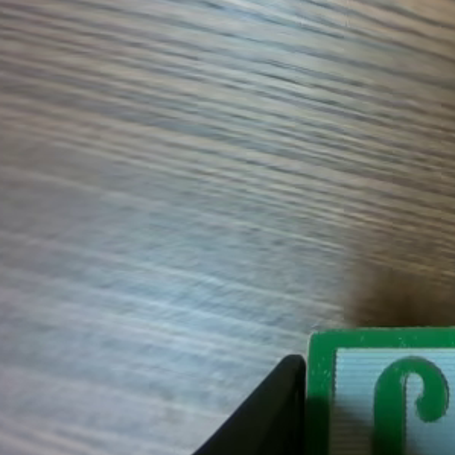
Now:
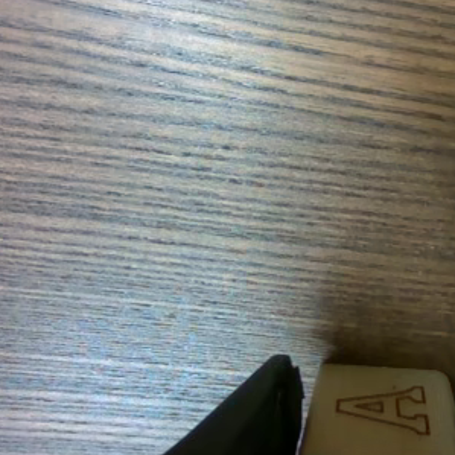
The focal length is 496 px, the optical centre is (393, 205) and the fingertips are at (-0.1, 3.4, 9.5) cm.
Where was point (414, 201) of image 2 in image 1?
out of view
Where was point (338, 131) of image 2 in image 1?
out of view
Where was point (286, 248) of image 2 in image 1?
[399, 190]
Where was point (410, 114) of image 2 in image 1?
out of view
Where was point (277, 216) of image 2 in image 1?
[396, 158]
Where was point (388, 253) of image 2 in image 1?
out of view
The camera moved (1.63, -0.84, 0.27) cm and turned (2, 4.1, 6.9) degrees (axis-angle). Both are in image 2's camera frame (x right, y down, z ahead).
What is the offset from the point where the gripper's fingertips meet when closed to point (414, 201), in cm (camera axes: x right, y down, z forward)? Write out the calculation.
In image 1: out of view, so can't triangulate
Depth ≈ 10.4 cm
Right of the camera = (x − centre x) × depth ÷ focal length = (414 − 393) × 10.4 ÷ 496 = 0.4 cm
Down from the camera = (y − centre y) × depth ÷ focal length = (201 − 205) × 10.4 ÷ 496 = -0.1 cm
Offset = (right, down, depth) − fingertips = (0.4, -0.1, 10.4) − (-0.1, 3.4, 9.5) = (0.5, -3.5, 0.9) cm
Would closing now pinch that exact spot? no
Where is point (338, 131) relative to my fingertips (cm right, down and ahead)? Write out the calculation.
In image 1: out of view, so can't triangulate
Depth ≈ 10.1 cm
Right of the camera = (x − centre x) × depth ÷ focal length = (338 − 393) × 10.1 ÷ 496 = -1.1 cm
Down from the camera = (y − centre y) × depth ÷ focal length = (131 − 205) × 10.1 ÷ 496 = -1.5 cm
Offset = (right, down, depth) − fingertips = (-1.1, -1.5, 10.1) − (-0.1, 3.4, 9.5) = (-1.0, -4.9, 0.6) cm
Would closing now pinch that exact spot? no
